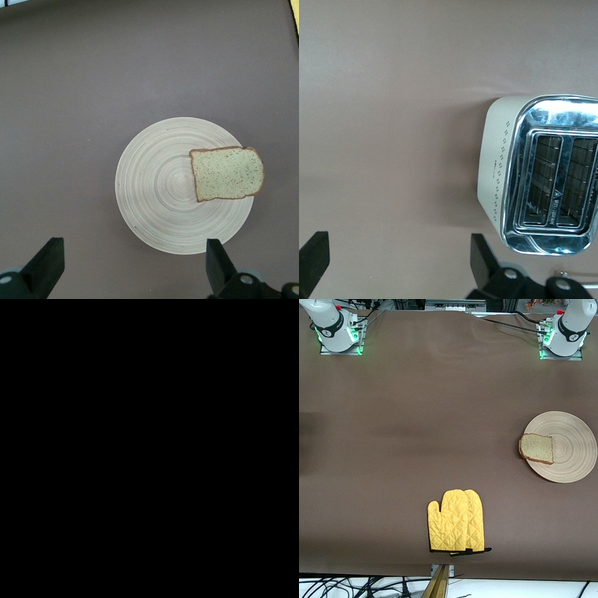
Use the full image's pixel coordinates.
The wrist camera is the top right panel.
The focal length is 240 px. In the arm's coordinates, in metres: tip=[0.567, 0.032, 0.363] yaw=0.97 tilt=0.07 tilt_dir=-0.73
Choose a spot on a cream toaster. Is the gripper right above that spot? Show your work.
Cream toaster: at (554, 174)
Where the gripper would land: (412, 147)
Offset right in the image ~ 0.210 m
Offset up in the image ~ -0.013 m
Image right, in the arm's axes = (cos(yaw), sin(yaw)) = (cos(0.97), sin(0.97)) = (0.565, 0.825)
Image up, in the arm's axes = (-sin(yaw), cos(yaw)) = (-0.825, 0.565)
Move = offset right * image right + offset up * image up = 0.210 * (0.565, 0.825) + (-0.013) * (-0.825, 0.565) = (0.129, 0.166) m
New position = tip + move = (0.567, 0.032) + (0.129, 0.166) = (0.696, 0.198) m
Distance to move = sqrt(0.129**2 + 0.166**2) = 0.210 m
Lined up (within 0.02 m)? 0.210 >= 0.02, so no
